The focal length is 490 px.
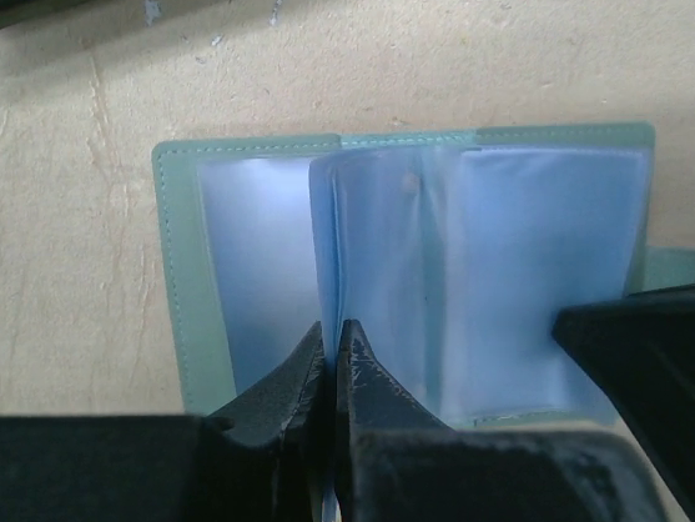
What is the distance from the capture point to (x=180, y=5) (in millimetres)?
155

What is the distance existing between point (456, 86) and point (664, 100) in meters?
0.07

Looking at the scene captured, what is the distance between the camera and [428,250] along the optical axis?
6.32 inches

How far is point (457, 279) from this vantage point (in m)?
0.16

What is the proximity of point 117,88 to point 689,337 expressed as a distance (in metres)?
0.18

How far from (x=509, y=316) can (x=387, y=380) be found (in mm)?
83

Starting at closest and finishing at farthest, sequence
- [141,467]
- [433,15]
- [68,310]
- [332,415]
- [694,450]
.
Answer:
[141,467] < [332,415] < [694,450] < [433,15] < [68,310]

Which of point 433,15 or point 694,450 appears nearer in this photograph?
point 694,450

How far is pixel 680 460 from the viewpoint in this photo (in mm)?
116

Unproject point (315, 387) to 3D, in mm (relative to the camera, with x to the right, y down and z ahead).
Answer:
(-6, 24, 92)

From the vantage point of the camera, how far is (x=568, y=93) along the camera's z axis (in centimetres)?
15.6

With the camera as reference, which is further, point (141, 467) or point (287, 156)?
point (287, 156)

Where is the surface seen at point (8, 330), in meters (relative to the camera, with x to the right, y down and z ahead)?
(-0.121, 0.025, 0.175)

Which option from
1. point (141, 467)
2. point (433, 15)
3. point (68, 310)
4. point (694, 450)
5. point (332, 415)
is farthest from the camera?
point (68, 310)

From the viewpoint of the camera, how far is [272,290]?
167 mm

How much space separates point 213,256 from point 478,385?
102 millimetres

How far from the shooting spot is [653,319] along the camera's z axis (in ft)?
0.41

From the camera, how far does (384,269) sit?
0.16 metres

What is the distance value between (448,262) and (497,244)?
17 millimetres

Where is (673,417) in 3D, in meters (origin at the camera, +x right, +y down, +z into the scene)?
(0.081, 0.039, 0.118)

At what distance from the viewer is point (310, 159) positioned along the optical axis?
161mm

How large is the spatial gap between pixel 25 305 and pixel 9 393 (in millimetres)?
34

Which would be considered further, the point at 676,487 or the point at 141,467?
the point at 676,487
